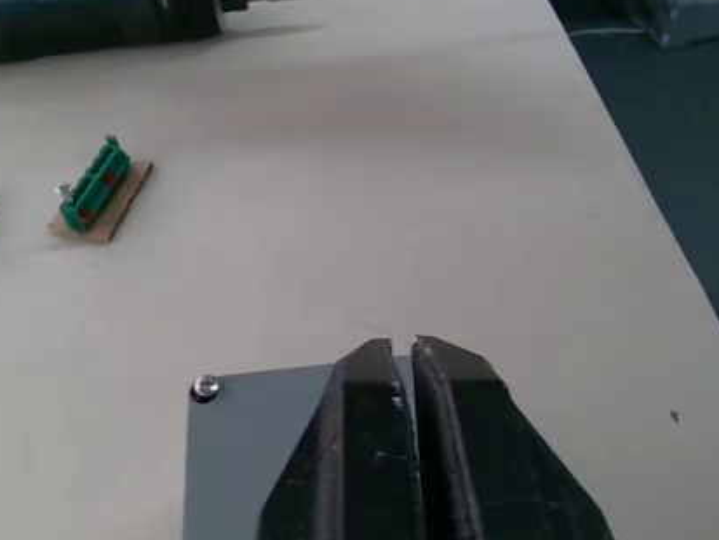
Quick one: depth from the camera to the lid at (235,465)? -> 16.3 centimeters
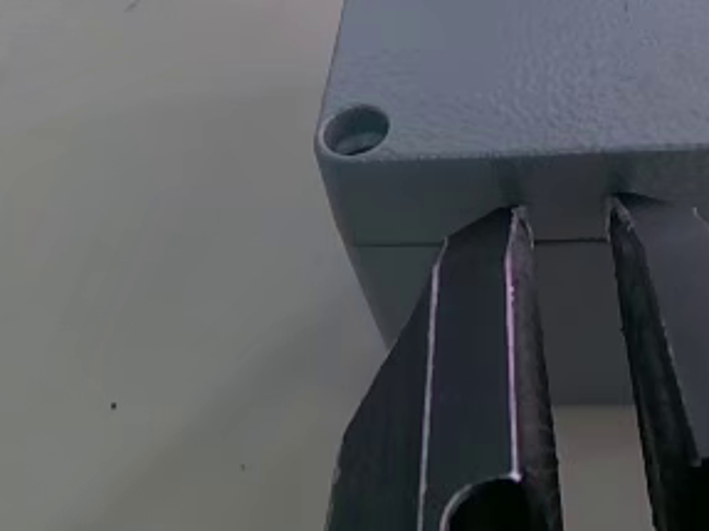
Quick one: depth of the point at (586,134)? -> 9.6 centimeters
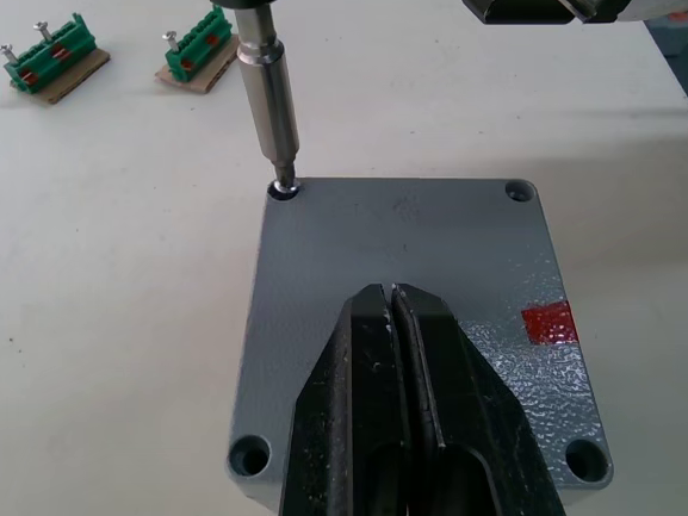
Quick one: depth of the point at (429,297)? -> 9.2 centimeters
